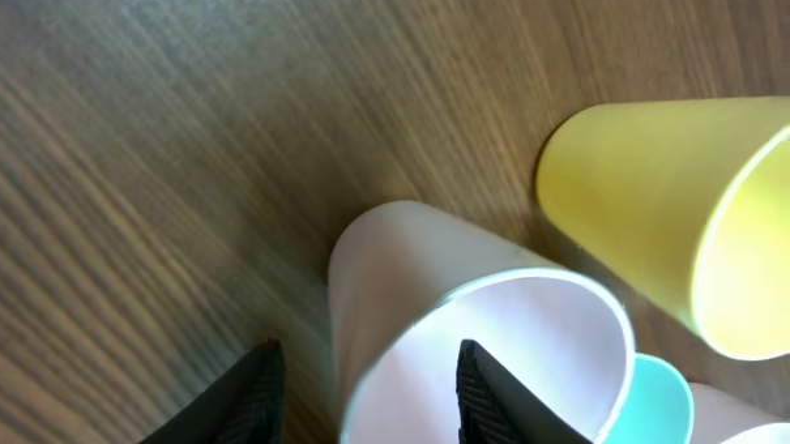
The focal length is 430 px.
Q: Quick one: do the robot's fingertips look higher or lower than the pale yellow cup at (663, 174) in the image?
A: Lower
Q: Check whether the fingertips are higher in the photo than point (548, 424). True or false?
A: True
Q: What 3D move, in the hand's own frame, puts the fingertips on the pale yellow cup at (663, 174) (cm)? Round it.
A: Right by 8 cm / up by 3 cm / forward by 4 cm
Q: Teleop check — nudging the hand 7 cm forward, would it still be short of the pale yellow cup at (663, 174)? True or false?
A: False
